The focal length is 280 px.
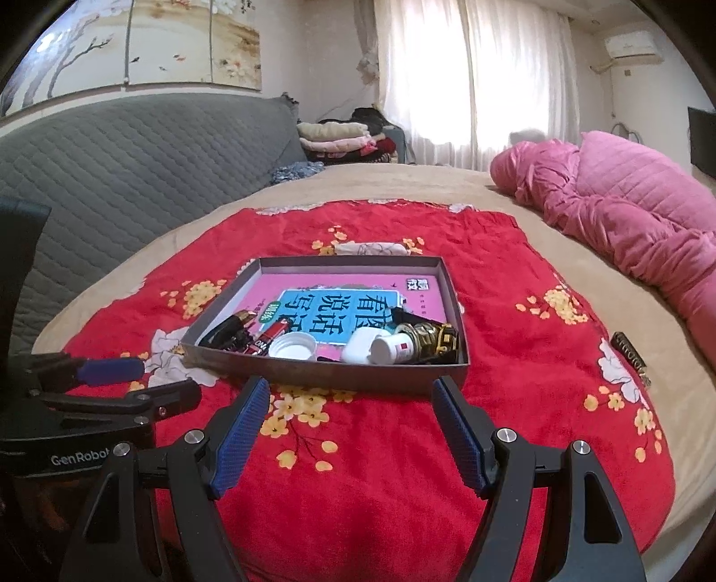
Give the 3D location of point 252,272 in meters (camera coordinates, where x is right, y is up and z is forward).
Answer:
(-0.163, 0.057, 0.428)

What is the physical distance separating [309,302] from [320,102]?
2.830 metres

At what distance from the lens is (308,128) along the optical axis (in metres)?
1.690

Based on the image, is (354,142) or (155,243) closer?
(155,243)

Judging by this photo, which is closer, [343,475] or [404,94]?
[343,475]

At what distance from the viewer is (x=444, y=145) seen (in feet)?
7.628

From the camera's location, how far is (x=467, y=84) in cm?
183.3

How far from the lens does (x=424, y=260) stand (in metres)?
0.404

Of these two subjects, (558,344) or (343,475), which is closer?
(343,475)

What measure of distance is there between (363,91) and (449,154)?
3.625 ft

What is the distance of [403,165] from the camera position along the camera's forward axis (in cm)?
157.6

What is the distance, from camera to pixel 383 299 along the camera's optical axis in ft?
1.195

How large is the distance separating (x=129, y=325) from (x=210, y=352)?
22.0 cm

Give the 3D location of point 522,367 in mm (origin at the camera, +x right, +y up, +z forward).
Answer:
(181, -64, 249)

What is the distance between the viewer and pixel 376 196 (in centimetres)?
87.6

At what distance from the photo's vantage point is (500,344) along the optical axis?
283 millimetres

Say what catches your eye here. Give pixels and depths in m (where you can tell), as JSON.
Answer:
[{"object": "white bottle", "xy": [394, 349], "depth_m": 0.227}, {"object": "grey padded headboard", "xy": [134, 157]}, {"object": "white cap", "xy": [293, 347], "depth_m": 0.293}, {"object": "white case", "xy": [358, 347], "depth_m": 0.260}, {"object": "grey shallow box", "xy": [322, 374], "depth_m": 0.244}, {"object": "pink quilt", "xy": [627, 224]}]

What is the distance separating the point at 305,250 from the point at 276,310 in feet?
0.624
